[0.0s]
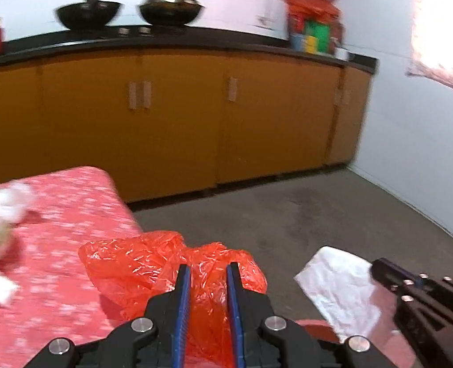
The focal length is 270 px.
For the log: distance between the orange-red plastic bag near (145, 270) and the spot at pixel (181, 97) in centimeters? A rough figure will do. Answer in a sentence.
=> The direct distance between the orange-red plastic bag near (145, 270) and the spot at pixel (181, 97) works out to 101 cm.
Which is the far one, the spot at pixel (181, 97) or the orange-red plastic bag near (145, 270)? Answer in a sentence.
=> Between the spot at pixel (181, 97) and the orange-red plastic bag near (145, 270), the greater distance from the camera belongs to the spot at pixel (181, 97).
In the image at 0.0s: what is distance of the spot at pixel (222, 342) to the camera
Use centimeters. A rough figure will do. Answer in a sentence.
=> The distance from the camera to the spot at pixel (222, 342) is 11 cm.
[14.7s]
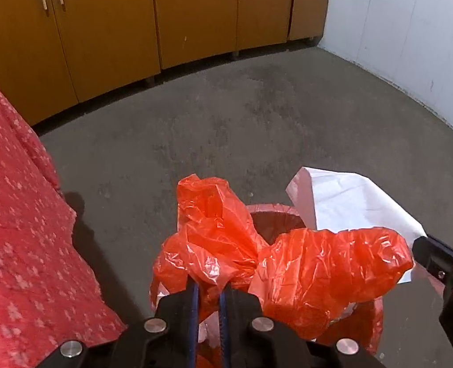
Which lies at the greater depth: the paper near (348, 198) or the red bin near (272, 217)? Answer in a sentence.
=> From the camera's viewpoint, the farther of the paper near (348, 198) and the red bin near (272, 217) is the red bin.
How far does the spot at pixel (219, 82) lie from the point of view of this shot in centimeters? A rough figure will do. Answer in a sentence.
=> In camera coordinates, the spot at pixel (219, 82) has a depth of 118 cm.
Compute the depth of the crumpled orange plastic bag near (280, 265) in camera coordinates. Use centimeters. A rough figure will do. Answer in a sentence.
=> Seen from the camera, the crumpled orange plastic bag near (280, 265) lies at a depth of 11 cm.
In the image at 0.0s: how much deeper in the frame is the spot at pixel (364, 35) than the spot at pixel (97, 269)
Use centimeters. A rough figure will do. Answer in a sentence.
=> Depth-wise, the spot at pixel (364, 35) exceeds the spot at pixel (97, 269) by 142 cm.
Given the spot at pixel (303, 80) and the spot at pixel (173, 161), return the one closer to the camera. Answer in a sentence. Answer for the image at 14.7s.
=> Looking at the spot at pixel (303, 80) and the spot at pixel (173, 161), the camera sits closer to the spot at pixel (173, 161).
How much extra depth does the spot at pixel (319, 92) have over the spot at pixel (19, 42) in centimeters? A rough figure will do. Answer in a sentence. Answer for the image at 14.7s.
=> The camera's distance to the spot at pixel (319, 92) is greater than its distance to the spot at pixel (19, 42) by 54 cm.
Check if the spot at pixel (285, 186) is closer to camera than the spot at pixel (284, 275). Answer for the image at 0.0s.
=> No
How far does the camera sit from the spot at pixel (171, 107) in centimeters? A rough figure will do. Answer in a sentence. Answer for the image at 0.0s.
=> The camera is separated from the spot at pixel (171, 107) by 107 cm.
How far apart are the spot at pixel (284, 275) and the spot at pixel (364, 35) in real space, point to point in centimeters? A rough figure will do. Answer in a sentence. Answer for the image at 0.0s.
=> A straight line from the spot at pixel (284, 275) to the spot at pixel (364, 35) would be 174 cm long.
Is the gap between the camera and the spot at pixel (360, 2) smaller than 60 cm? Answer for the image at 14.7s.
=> No
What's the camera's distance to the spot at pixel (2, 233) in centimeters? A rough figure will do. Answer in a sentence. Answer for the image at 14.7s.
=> The image puts the spot at pixel (2, 233) at a depth of 14 cm.
